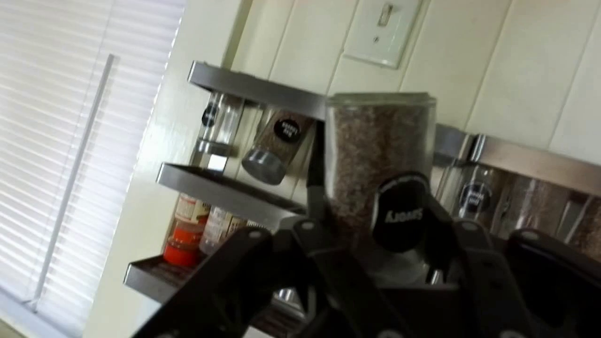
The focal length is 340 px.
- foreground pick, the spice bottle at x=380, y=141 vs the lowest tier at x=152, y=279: the spice bottle
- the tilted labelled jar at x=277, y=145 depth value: 334 mm
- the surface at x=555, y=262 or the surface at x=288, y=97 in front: the surface at x=555, y=262
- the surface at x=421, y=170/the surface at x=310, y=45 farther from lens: the surface at x=310, y=45
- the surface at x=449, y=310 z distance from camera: 88 mm
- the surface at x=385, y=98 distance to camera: 128 mm
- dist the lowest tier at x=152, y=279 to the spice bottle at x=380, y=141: 352 mm
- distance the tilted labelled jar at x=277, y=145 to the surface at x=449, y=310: 261 mm
